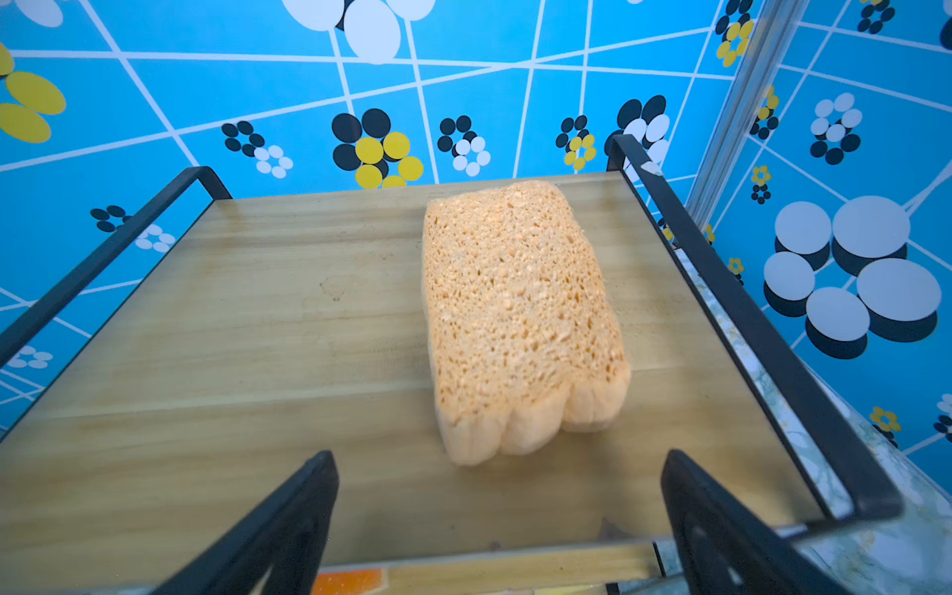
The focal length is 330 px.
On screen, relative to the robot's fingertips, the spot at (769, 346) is higher.
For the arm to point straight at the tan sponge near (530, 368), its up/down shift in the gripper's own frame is 0.7 inches up.
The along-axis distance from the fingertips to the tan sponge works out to 0.8 inches.
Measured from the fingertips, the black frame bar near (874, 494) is 3.8 inches away.
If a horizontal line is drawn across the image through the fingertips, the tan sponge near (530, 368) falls above it.
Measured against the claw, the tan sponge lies right.
